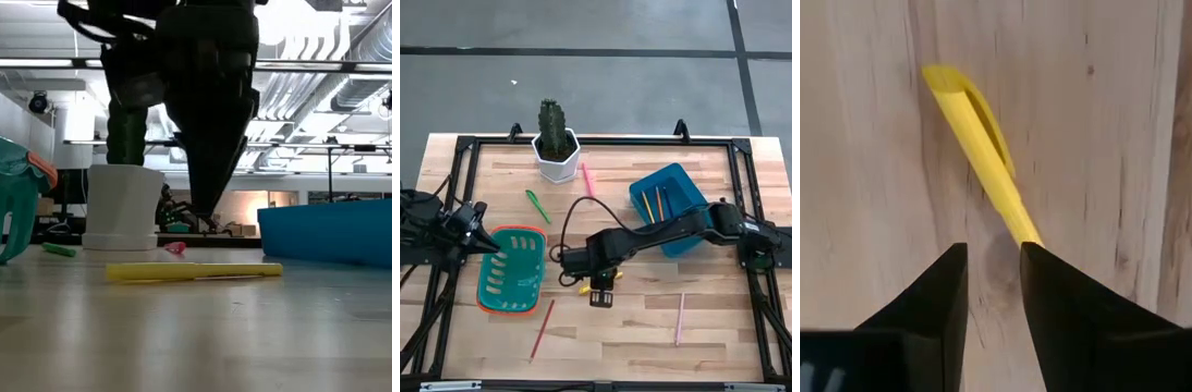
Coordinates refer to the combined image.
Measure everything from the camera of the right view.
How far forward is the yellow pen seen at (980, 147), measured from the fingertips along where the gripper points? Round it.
~4 centimeters
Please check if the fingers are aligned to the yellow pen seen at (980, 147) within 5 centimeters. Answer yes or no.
Yes
